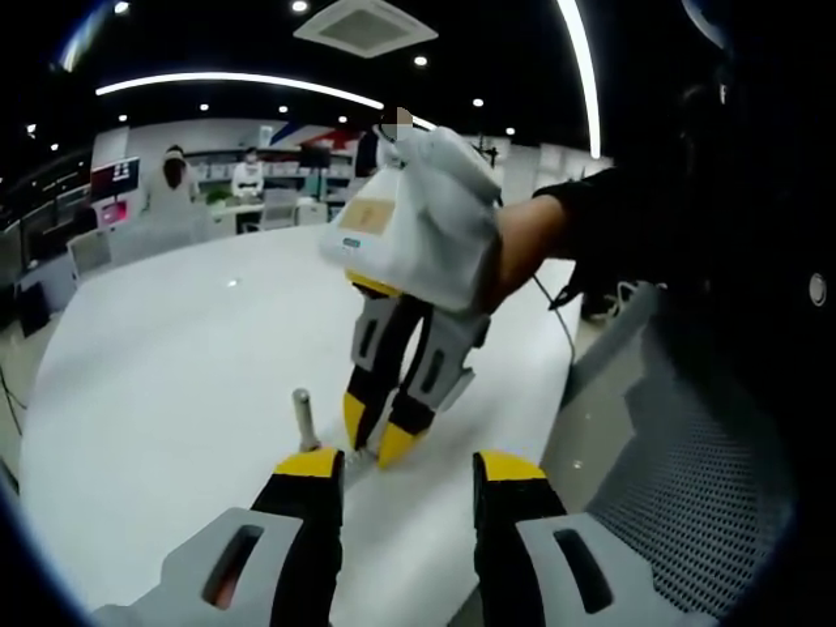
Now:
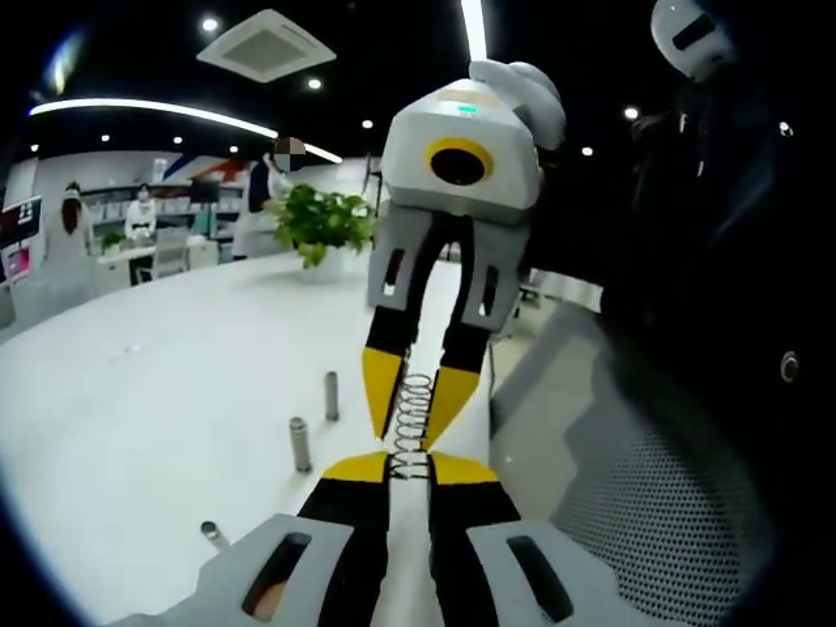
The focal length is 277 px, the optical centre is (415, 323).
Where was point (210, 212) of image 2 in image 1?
[320, 176]
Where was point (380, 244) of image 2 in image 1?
moved
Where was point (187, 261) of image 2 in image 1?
[296, 219]
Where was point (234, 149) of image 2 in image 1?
[343, 119]
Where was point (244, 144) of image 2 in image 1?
[353, 114]
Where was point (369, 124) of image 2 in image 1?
[479, 103]
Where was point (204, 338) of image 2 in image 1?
[314, 281]
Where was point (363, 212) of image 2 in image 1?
hidden
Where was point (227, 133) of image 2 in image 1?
[335, 104]
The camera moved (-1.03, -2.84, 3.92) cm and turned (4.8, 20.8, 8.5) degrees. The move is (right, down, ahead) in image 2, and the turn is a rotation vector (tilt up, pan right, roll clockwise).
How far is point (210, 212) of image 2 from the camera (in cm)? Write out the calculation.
In image 1: (320, 176)
Lens distortion: too large to triangulate
Estimated depth ≈ 277.9 cm
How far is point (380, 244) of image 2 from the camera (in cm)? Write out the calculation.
In image 1: it moved, so can't triangulate
Estimated depth ≈ 14.7 cm
